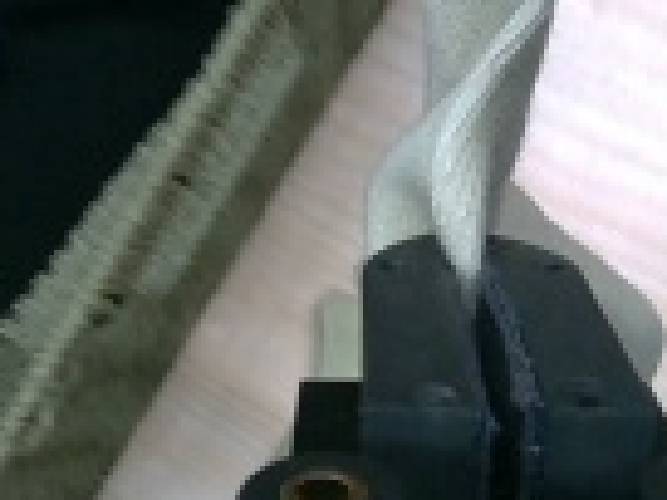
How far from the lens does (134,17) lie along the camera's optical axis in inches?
14.09

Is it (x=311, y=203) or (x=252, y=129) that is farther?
(x=311, y=203)

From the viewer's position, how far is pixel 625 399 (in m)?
0.079

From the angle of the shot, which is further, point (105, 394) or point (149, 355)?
point (149, 355)

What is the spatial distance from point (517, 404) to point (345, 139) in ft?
0.928

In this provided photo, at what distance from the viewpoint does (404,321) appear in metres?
0.093

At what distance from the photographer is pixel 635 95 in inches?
13.93

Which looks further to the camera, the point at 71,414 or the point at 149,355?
the point at 149,355

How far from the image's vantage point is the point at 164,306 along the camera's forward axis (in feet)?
0.982

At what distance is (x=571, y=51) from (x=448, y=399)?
29.7 centimetres

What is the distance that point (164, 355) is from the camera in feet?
1.098

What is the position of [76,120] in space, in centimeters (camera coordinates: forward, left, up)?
(35.8, 8.5, 4.3)

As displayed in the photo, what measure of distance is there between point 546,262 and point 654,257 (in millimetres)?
248

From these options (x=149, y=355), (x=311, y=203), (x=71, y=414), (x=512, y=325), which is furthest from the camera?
(x=311, y=203)

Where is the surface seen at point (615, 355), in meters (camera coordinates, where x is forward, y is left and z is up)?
(0.086, -0.023, -0.009)

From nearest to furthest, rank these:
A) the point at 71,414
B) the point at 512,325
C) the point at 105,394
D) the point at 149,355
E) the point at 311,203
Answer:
the point at 512,325 < the point at 71,414 < the point at 105,394 < the point at 149,355 < the point at 311,203

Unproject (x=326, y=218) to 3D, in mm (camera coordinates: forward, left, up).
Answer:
(358, 2, 11)

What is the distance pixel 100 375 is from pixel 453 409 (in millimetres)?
210

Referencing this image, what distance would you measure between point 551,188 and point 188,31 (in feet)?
0.432

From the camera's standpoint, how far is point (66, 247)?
355 mm

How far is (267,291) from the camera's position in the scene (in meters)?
0.357

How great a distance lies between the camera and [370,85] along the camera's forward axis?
0.362 m

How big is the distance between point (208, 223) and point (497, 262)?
0.610ft
